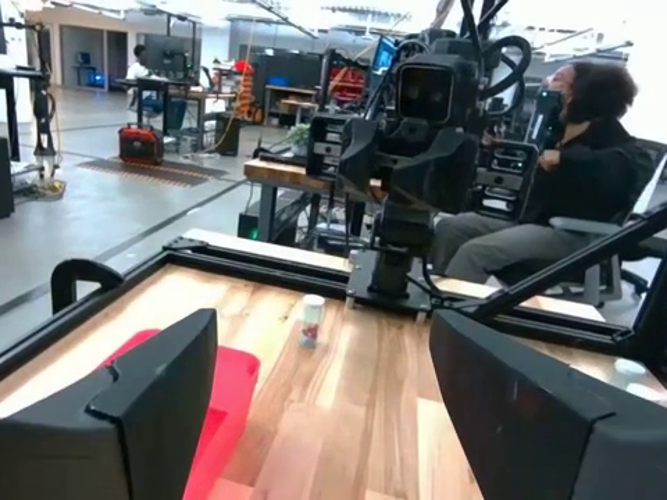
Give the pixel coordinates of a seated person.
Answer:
(567, 165)

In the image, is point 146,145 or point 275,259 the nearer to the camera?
point 275,259

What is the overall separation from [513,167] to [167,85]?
5.060 m

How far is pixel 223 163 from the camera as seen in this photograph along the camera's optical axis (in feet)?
17.752

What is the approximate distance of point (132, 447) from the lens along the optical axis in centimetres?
6.0

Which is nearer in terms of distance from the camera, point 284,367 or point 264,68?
point 284,367

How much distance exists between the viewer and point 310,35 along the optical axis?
15.468 ft

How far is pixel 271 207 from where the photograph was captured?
1895mm

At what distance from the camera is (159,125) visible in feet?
17.019

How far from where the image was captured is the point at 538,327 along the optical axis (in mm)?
702

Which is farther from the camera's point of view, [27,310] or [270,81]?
[270,81]

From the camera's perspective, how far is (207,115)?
5096 mm

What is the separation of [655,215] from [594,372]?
22.0 centimetres

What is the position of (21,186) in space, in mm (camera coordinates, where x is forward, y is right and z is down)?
(3543, -2627, -535)

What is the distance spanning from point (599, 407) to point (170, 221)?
3739 millimetres

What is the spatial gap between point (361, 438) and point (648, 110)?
16.496 feet

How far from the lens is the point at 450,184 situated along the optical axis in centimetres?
36.1

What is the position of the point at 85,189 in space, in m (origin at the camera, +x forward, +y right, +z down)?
(4.039, -2.342, -0.573)
